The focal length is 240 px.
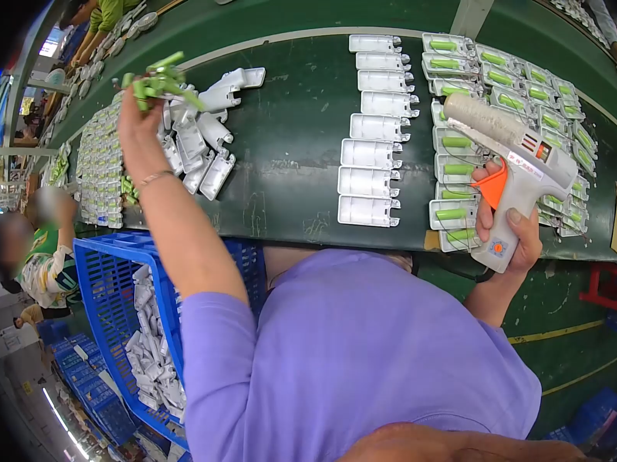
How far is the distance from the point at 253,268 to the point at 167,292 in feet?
1.237

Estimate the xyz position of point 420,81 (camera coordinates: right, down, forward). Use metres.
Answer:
(0.181, -0.256, 0.310)

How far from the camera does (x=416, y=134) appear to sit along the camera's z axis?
326 millimetres

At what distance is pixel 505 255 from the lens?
0.190 metres

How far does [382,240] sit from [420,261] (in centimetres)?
16.8

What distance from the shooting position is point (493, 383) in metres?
0.133

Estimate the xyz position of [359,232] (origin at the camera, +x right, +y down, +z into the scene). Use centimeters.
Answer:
(8.0, 0.1, 36.9)

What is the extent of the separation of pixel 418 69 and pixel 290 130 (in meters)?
0.251

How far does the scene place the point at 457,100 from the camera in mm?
189

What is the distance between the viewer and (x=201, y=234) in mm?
255

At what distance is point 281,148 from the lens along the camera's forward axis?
1.281ft

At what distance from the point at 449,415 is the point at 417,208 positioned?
0.298 m

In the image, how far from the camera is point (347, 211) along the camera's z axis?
36.4 centimetres

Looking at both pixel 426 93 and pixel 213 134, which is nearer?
pixel 426 93

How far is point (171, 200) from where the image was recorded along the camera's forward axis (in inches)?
9.59

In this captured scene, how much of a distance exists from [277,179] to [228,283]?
0.673 ft

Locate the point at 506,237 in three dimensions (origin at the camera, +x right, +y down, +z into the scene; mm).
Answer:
(208, 5, 187)

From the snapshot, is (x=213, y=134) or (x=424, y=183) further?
(x=213, y=134)

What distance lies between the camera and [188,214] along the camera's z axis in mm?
253

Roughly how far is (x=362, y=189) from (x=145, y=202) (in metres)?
0.308
